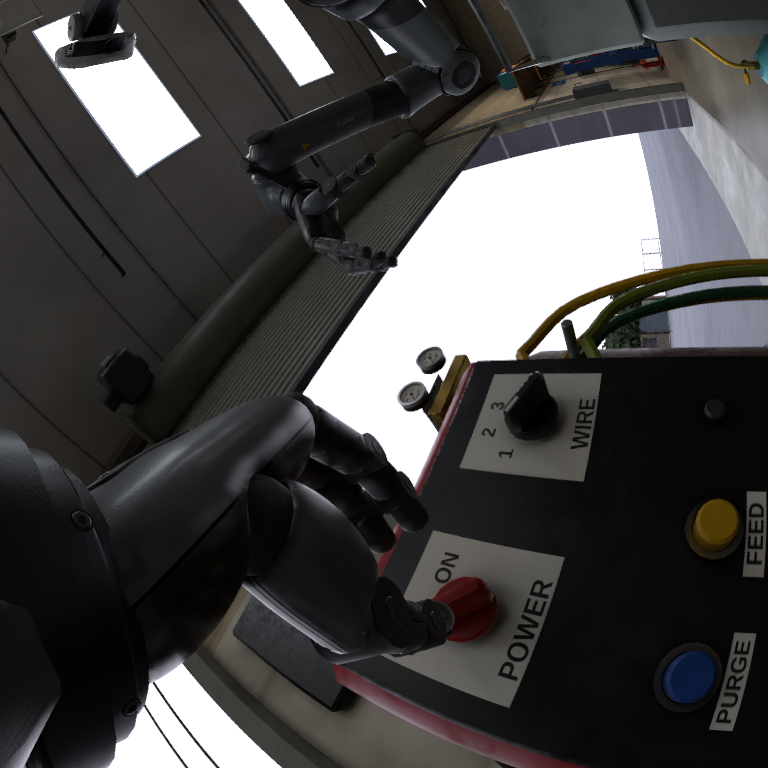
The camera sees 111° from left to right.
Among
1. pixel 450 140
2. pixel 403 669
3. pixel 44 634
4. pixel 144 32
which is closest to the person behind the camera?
pixel 44 634

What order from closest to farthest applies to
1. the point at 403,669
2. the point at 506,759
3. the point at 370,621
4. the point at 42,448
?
the point at 370,621, the point at 506,759, the point at 403,669, the point at 42,448

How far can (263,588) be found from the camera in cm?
7.8

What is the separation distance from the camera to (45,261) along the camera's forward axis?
2576 mm

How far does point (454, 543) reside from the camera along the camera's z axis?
237 millimetres

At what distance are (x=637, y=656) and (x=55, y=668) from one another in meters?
0.22

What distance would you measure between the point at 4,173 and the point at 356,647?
4486mm

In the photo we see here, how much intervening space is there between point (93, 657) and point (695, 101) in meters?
5.50

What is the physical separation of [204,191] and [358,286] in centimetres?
257.6

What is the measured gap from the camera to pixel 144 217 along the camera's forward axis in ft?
10.90

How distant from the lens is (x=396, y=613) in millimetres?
99

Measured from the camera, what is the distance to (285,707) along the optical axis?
1.01 m

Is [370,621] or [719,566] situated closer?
[370,621]

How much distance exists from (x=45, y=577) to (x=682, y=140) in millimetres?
7826

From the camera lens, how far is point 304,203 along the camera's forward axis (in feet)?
1.51

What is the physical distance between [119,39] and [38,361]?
11.702 feet

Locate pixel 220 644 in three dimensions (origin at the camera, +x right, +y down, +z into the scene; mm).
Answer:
(-679, 1082, 1309)

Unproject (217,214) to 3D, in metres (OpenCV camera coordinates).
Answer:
(-1.901, -1.935, 3.989)

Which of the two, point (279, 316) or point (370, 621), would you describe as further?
point (279, 316)

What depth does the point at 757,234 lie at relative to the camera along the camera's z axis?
6.476ft

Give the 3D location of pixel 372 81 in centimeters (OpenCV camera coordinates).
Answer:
(-21.7, -570.0, 598.9)

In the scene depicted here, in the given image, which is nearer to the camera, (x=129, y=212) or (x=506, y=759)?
(x=506, y=759)

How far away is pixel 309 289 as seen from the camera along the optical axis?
10.858ft
